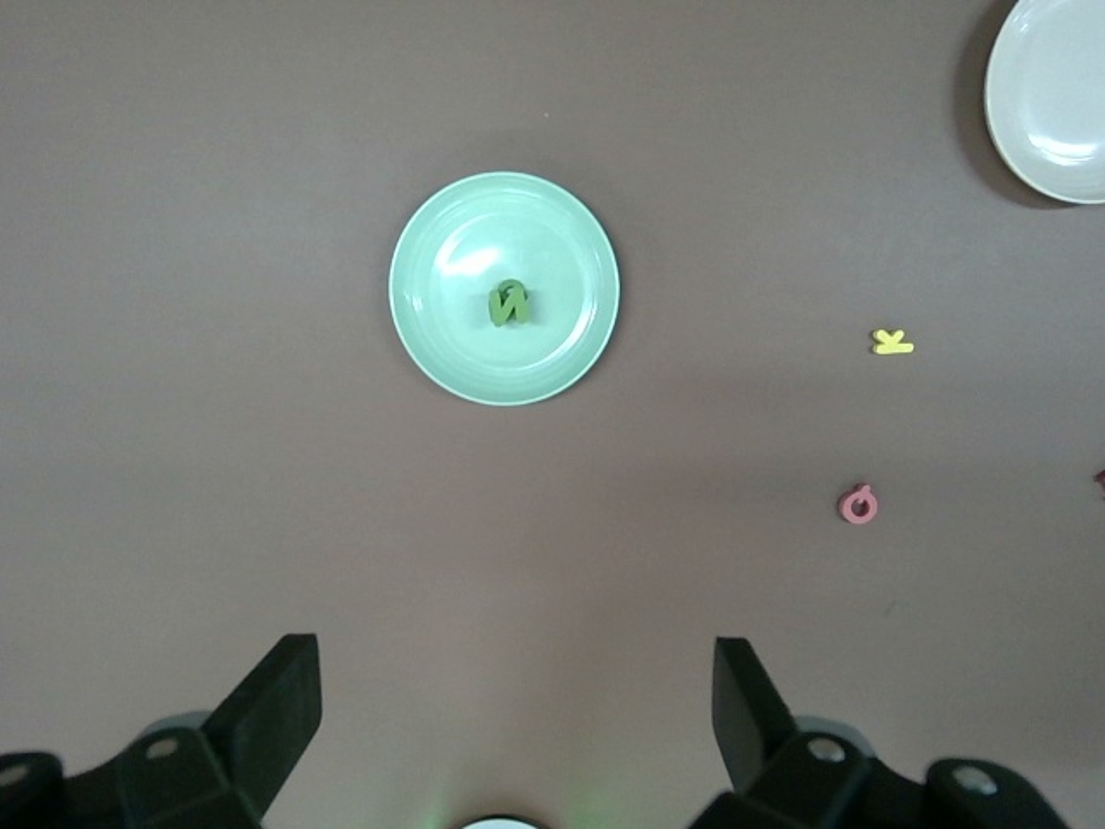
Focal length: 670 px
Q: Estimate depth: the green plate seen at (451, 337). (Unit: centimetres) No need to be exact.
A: Its depth is about 61 cm.
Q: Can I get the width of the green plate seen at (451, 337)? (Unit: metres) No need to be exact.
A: The green plate seen at (451, 337): about 0.20 m.
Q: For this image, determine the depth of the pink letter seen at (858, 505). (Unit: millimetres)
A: Its depth is about 637 mm.
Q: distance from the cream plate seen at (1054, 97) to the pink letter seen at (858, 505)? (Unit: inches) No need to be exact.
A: Best guess: 15 in.
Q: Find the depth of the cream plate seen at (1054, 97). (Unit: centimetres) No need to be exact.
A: 57 cm, roughly.
